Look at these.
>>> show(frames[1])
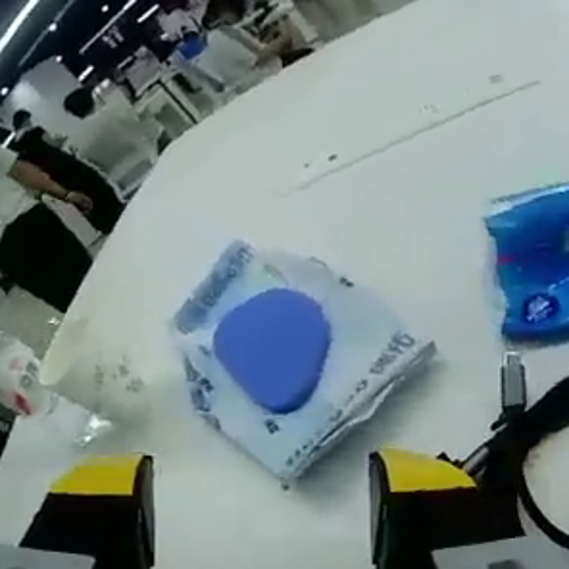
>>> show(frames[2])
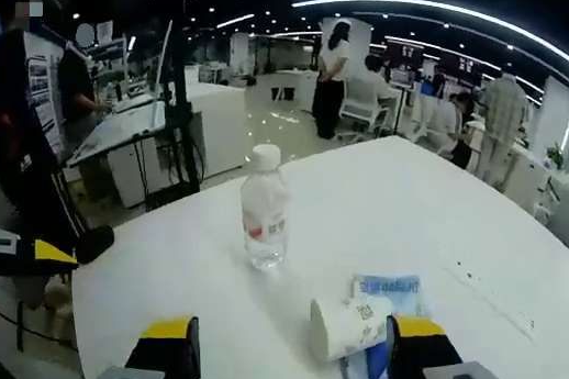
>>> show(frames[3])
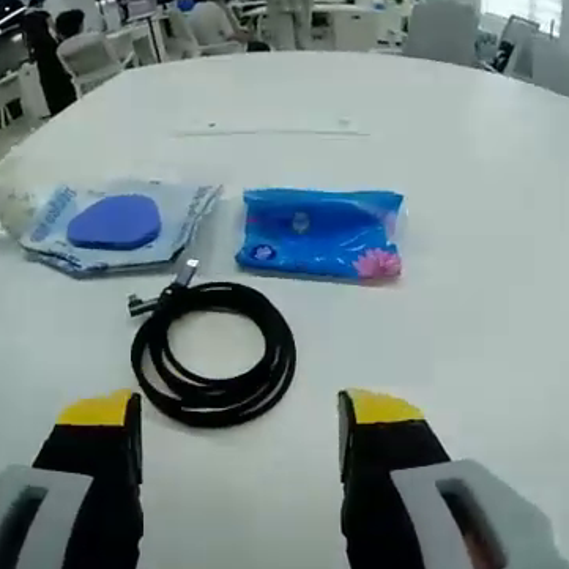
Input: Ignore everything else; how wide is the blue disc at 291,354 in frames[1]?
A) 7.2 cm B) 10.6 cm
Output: A
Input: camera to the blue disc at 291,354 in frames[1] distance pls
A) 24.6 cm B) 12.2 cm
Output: A
